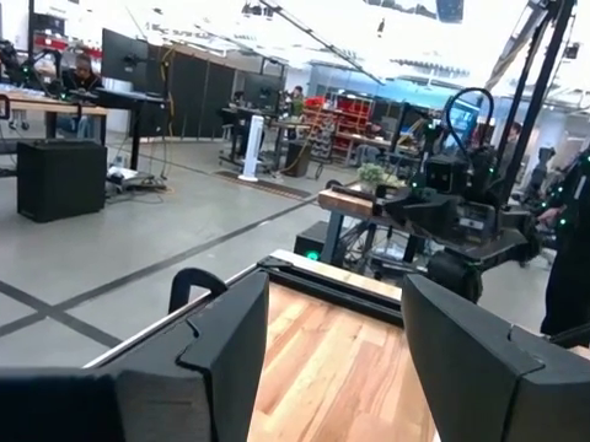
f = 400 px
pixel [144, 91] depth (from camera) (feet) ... 12.2
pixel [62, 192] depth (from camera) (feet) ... 9.4
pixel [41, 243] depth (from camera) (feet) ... 8.3
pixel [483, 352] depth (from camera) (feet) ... 0.2
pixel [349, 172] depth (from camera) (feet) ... 17.4
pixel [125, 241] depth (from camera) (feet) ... 9.2
